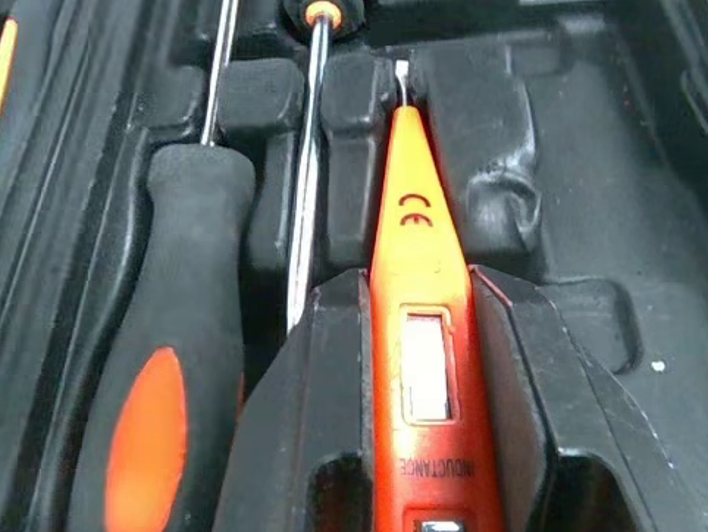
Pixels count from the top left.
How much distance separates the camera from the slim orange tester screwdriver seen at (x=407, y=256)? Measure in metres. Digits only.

0.091

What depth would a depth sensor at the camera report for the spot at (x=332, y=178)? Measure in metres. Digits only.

0.110

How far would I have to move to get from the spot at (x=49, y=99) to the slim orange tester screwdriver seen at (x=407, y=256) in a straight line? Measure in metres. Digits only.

0.081

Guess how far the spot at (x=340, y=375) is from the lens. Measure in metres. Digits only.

0.070

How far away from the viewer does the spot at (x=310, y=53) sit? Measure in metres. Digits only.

0.128

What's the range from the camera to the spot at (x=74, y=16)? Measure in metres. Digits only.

0.129

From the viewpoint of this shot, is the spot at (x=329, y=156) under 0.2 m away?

Yes

